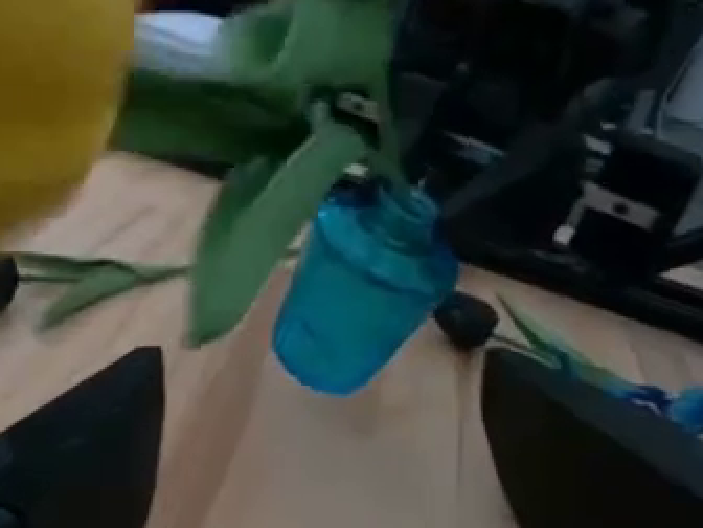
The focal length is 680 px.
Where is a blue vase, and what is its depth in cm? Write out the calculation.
Pixel: (377, 269)
Edge pixels: (284, 365), (429, 200)
Size in the image = √((429 - 284)² + (365 - 200)²) = 220 px
Real size ≈ 9.8 cm
Distance = focal length · real size / size in the image = 680 · 9.8 / 220 = 30.3 cm
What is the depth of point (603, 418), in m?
0.080
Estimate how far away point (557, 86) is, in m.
0.313
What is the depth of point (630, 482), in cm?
7.1
